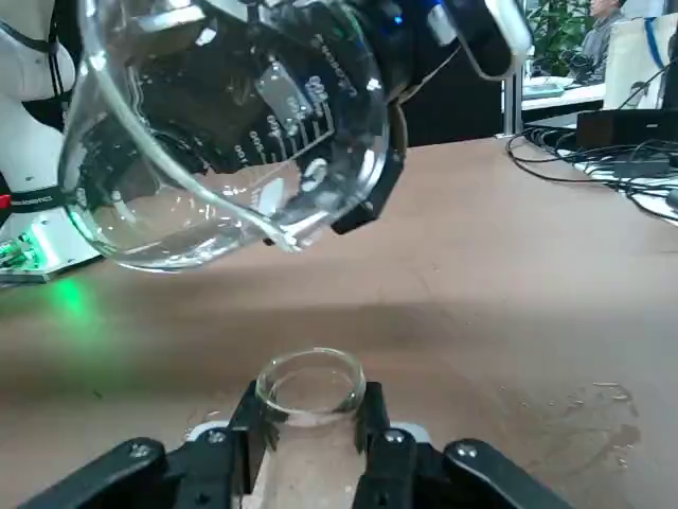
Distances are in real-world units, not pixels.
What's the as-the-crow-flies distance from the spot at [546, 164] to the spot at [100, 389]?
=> 94.5 cm.
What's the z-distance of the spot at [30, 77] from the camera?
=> 63.3 cm.
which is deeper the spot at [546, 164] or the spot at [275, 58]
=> The spot at [546, 164].
